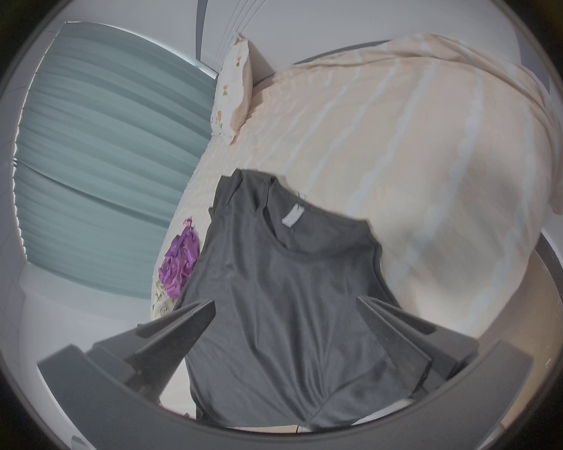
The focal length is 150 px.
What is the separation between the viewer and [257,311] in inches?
8.36

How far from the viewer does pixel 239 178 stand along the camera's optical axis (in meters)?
0.37

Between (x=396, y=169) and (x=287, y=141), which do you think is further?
(x=287, y=141)

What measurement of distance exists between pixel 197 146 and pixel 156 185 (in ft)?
1.97

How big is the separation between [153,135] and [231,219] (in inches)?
61.02

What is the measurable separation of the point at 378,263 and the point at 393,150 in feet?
0.41

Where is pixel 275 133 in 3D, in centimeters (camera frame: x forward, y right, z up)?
(34.3, -1.4, 22.4)

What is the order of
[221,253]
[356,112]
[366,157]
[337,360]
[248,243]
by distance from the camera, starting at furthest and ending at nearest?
[221,253] → [248,243] → [356,112] → [366,157] → [337,360]

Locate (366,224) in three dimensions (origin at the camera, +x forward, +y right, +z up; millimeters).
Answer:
(142, 85, 1)

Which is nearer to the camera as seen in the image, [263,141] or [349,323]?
[349,323]

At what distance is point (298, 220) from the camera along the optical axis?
205 mm

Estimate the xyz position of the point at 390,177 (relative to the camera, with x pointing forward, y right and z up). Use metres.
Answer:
(0.138, 0.114, 0.050)

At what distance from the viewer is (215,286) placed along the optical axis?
31.8 cm

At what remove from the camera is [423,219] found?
4.22 inches

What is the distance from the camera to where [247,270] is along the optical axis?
10.21 inches

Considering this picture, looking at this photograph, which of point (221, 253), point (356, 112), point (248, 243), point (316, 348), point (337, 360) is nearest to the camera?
point (337, 360)

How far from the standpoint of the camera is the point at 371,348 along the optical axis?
0.10 m

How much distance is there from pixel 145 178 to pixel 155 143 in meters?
0.37

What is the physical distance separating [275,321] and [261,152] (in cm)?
35.2

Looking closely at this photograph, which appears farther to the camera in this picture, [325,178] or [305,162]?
[305,162]

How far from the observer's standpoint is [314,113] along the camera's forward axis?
264 millimetres

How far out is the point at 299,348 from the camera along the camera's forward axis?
0.478ft

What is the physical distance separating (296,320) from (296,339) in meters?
0.02
